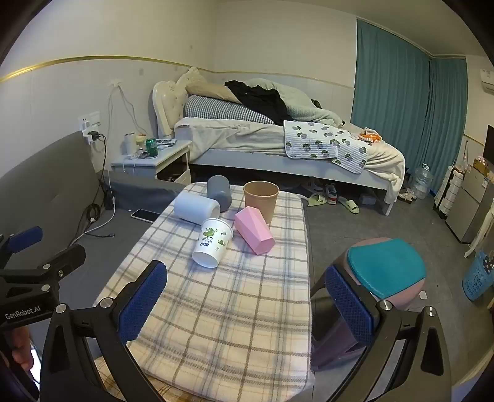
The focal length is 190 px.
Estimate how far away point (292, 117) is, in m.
1.521
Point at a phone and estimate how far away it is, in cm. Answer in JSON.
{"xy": [144, 215], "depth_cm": 78.9}
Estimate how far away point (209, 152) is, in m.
1.417
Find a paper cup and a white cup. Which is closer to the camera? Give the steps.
Paper cup: at (215, 235), depth ≈ 35.8 cm
White cup: at (194, 208), depth ≈ 44.0 cm
Compare the depths: 35.8 < 44.0
Closer to the camera: paper cup
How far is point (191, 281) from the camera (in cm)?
33.1
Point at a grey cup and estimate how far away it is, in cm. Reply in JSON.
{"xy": [218, 185], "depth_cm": 52.5}
